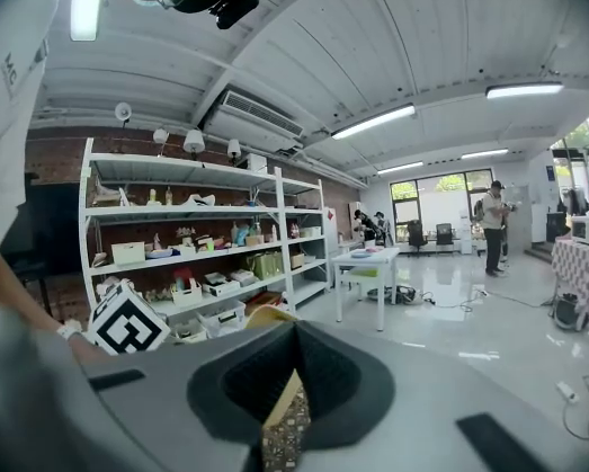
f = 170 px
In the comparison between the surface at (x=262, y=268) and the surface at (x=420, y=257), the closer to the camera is the surface at (x=262, y=268).
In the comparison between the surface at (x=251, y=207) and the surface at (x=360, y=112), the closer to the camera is the surface at (x=251, y=207).
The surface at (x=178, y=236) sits 5.2 ft from the camera.
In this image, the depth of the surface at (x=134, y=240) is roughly 4.6 ft.
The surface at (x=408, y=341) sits 4.3 ft from the camera.
